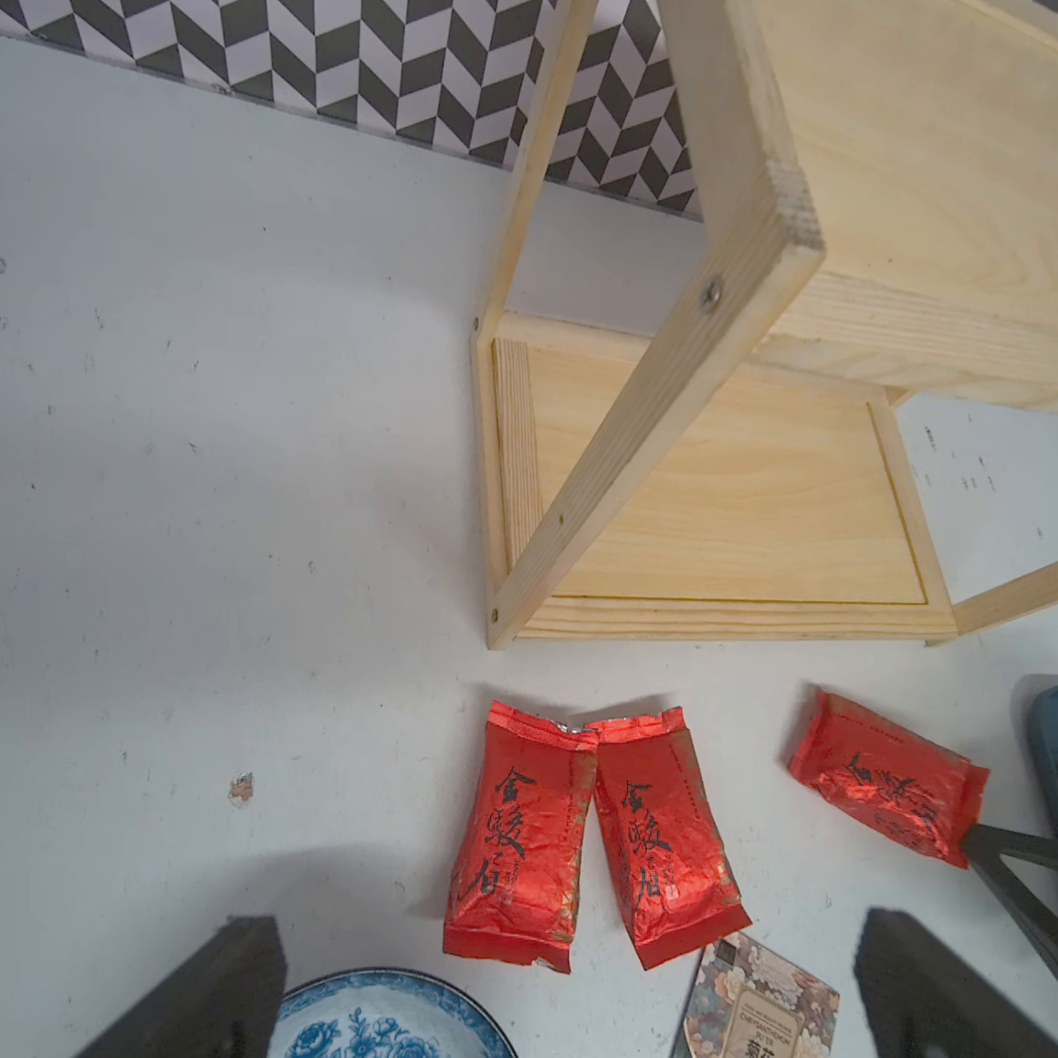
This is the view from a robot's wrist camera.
1. Not the length, the width: how wide is the red pkt @ column 886, row 777, in mm? Tell me briefly.
About 54 mm across.
2. I want to know how far the red tea bag @ column 680, row 898 is from the camera. (Unit: mm) Tell me briefly.
Looks like 277 mm.
3. For a two-finger grasp, how wide is the red tea bag @ column 680, row 898, in mm? Tell me briefly.
52 mm wide.
